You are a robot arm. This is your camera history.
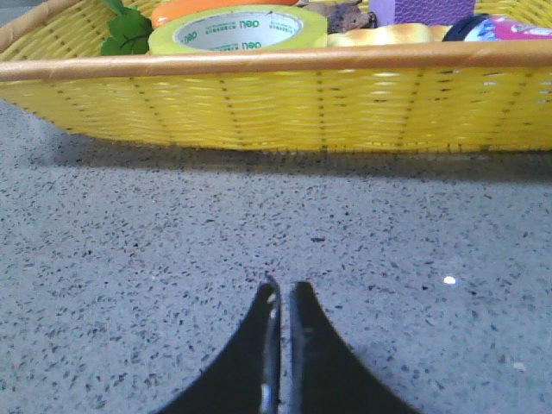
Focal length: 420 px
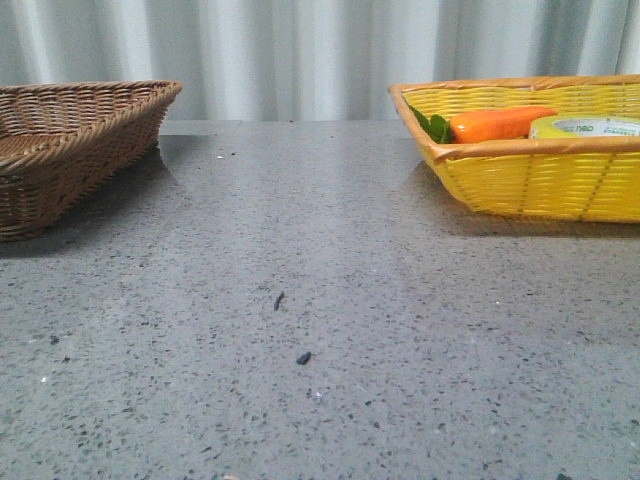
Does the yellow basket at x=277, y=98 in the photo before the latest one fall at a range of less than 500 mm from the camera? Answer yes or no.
Yes.
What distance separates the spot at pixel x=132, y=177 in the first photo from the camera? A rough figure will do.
247 mm.
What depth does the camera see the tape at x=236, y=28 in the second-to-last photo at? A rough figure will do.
305 mm.
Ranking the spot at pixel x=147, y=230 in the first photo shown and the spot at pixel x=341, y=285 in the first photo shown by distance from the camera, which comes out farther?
The spot at pixel x=147, y=230 in the first photo shown.
